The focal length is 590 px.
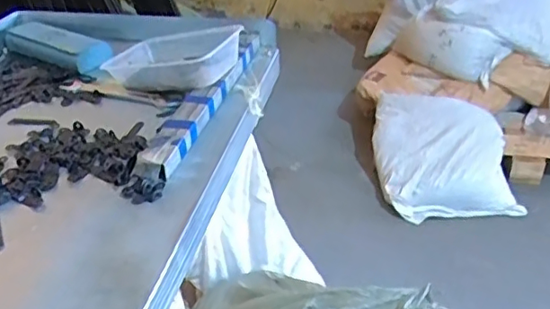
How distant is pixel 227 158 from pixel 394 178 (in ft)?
4.370

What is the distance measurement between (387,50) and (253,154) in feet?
4.213

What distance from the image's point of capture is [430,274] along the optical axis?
5.923 ft

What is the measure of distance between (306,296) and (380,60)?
131.7cm

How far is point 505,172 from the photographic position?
1.925 metres

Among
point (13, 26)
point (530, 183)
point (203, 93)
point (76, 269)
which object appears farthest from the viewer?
point (530, 183)

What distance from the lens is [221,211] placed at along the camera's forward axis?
1.333m

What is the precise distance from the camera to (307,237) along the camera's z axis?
1860 mm

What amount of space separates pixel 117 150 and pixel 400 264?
1363 mm

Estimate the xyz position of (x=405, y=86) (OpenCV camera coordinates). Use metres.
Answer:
(0.463, -0.240, 2.086)

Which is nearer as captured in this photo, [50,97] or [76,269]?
[76,269]

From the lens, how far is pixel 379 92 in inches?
79.99

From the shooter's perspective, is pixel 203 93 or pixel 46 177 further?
pixel 203 93

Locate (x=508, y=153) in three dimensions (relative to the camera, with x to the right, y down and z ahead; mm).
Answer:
(793, -5, 2002)

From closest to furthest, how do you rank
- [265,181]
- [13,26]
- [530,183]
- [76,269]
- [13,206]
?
[76,269]
[13,206]
[13,26]
[265,181]
[530,183]

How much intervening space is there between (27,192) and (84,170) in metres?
0.056

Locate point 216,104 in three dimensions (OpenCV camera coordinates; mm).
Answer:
(-67, -57, 672)

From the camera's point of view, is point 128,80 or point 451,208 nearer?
point 128,80

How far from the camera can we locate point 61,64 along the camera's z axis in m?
0.783

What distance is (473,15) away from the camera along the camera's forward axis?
6.912 feet

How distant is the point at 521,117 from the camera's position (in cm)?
217.8

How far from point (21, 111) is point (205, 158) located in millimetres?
258

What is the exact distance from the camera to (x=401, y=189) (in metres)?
1.862
